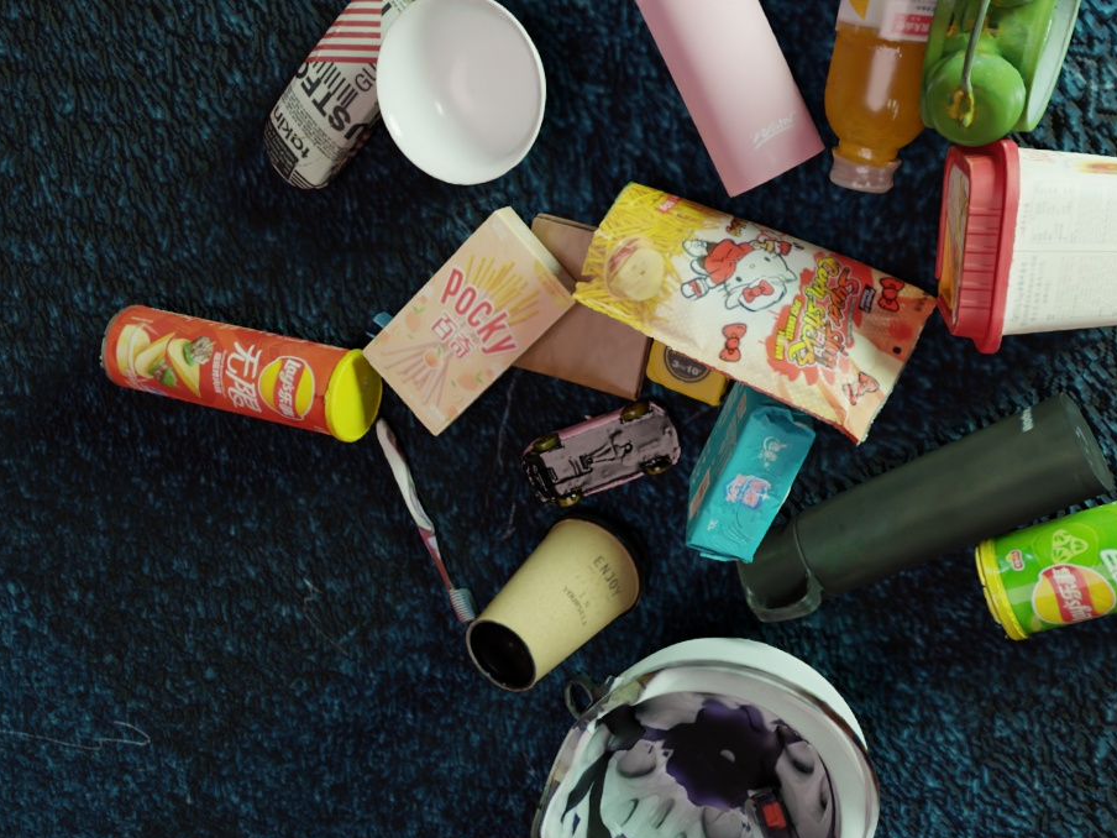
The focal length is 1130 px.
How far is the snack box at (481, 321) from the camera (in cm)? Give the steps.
Edge pixels: (546, 247), (397, 396)
Real size parallel to the image plane ≈ 15.0 cm
Size in pixels = √((546 − 397)² + (396 − 247)²) = 211 px
Distance = focal length × real size ÷ size in pixels = 1130 × 15.0 ÷ 211 = 80.3 cm
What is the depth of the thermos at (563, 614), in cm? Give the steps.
Edge pixels: (622, 535), (484, 675)
Real size parallel to the image plane ≈ 14.6 cm
Size in pixels = √((622 − 484)² + (675 − 535)²) = 197 px
Distance = focal length × real size ÷ size in pixels = 1130 × 14.6 ÷ 197 = 83.7 cm
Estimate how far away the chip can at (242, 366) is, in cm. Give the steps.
Edge pixels: (105, 334), (381, 402)
Real size parallel to the image plane ≈ 22.4 cm
Size in pixels = √((381 − 105)² + (402 − 334)²) = 284 px
Distance = focal length × real size ÷ size in pixels = 1130 × 22.4 ÷ 284 = 89.1 cm
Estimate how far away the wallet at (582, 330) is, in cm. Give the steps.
Edge pixels: (583, 224), (583, 386)
Real size parallel to the image plane ≈ 11.5 cm
Size in pixels = 386 − 224 = 162 px
Distance = focal length × real size ÷ size in pixels = 1130 × 11.5 ÷ 162 = 80.2 cm
